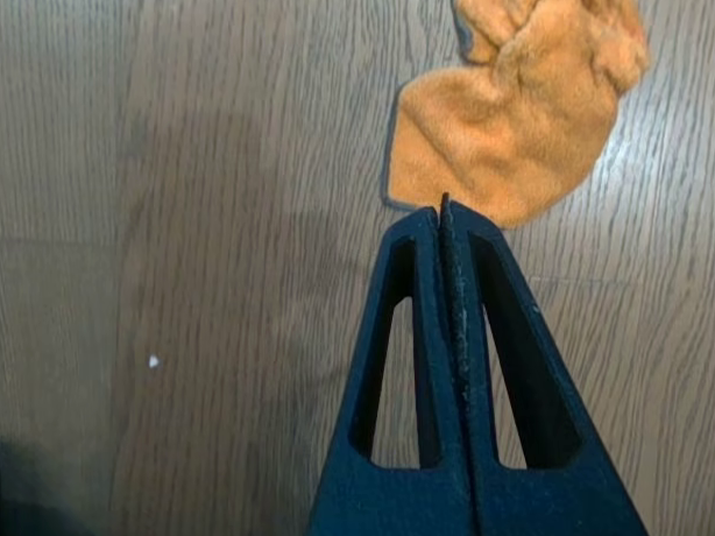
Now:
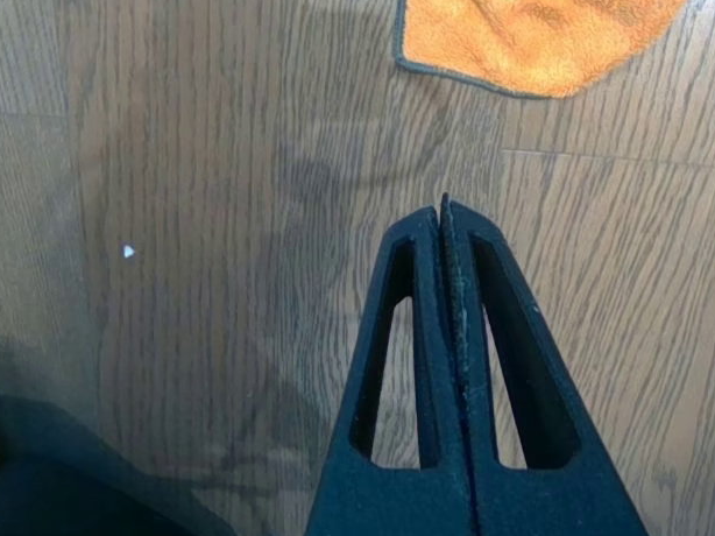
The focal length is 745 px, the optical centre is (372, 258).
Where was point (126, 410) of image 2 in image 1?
[134, 516]
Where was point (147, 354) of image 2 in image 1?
[159, 459]
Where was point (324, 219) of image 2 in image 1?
[322, 332]
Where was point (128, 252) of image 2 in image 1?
[153, 362]
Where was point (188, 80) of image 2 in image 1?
[216, 217]
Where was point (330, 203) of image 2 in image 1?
[327, 317]
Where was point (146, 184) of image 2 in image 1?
[174, 302]
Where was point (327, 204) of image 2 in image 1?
[325, 319]
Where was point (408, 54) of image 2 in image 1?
[392, 195]
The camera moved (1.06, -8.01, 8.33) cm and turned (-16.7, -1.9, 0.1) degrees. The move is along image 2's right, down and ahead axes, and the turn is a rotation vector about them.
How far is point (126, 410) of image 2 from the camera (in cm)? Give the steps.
Same point in image 1: (134, 516)
Lens distortion: small
Without the rotation = (134, 516) rotated by (16.7, 1.9, -0.1) degrees = (173, 288)
Disparity in y = 288 - 410 = -122 px
Pixels from centre = 288 - 258 = 30 px
Depth = (focal length * move down - pixels from centre * move ahead) / disparity = (745 * (-8.01) - 30 * 8.33) / (-122) = (-5967.45 - 249.9) / (-122) = -6217.35 / (-122) = 51.0 cm
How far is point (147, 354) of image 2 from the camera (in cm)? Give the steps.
Same point in image 1: (159, 459)
Lens distortion: small
Without the rotation = (159, 459) rotated by (16.7, 1.9, -0.1) degrees = (193, 237)
Disparity in y = 237 - 354 = -117 px
Pixels from centre = 237 - 258 = -21 px
Depth = (focal length * move down - pixels from centre * move ahead) / disparity = (745 * (-8.01) - (-21) * 8.33) / (-117) = (-5967.45 - (-174.93)) / (-117) = -5792.52 / (-117) = 49.5 cm
